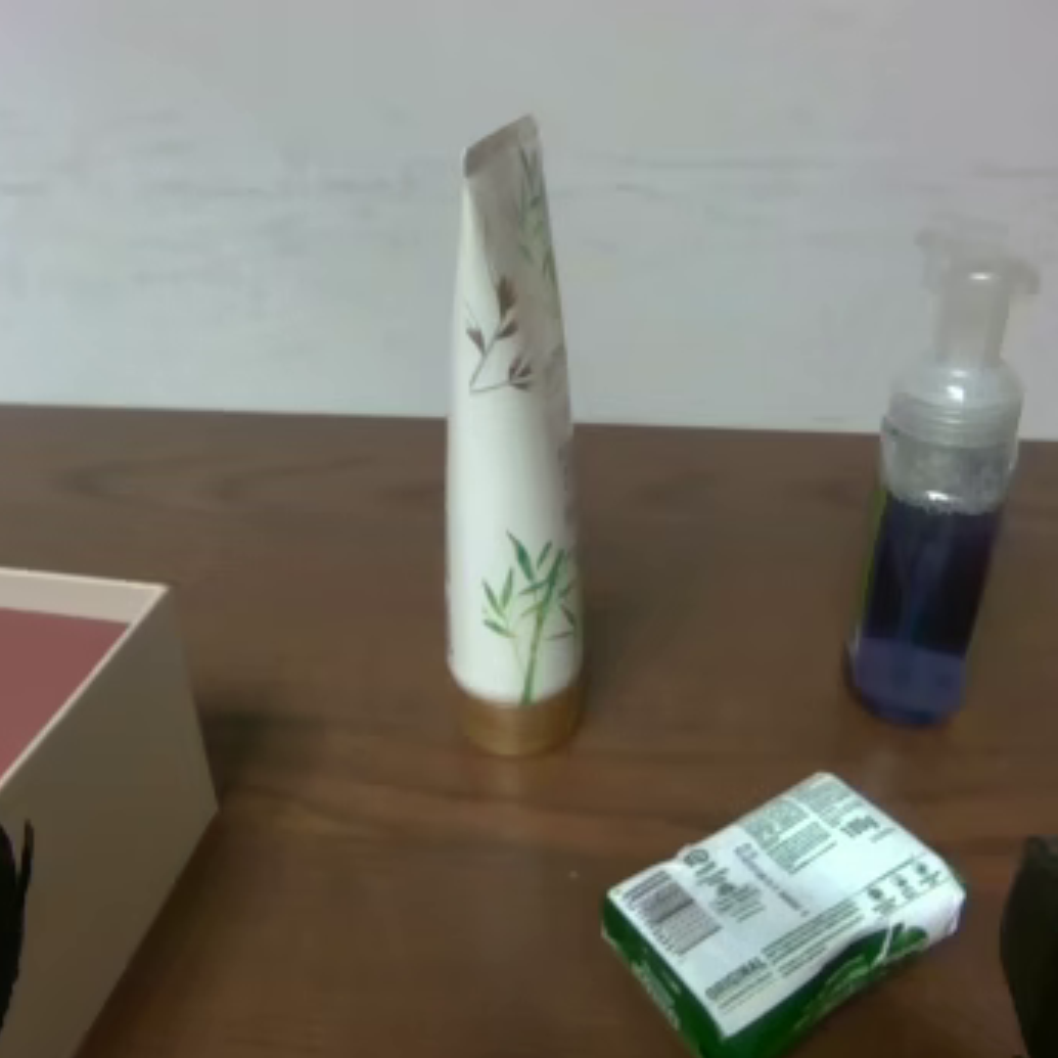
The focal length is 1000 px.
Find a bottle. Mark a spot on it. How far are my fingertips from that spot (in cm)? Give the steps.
Where the fingertips would meet: pixel (506, 913), depth: about 9.5 cm
Bottle: pixel (958, 397), depth: about 32.8 cm
Forward = object depth - fingertip depth = 32.8 - 9.5 = 23.3 cm
Right of the fingertips: about 14.9 cm
Down from the fingertips: about -8.5 cm
Distance = sqrt(forward^2 + right^2 + down^2) = sqrt(23.3^2 + 14.9^2 + (-8.5)^2) = 28.9 cm
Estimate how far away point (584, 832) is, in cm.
33.0
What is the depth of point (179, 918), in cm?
30.4
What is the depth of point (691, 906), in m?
0.27
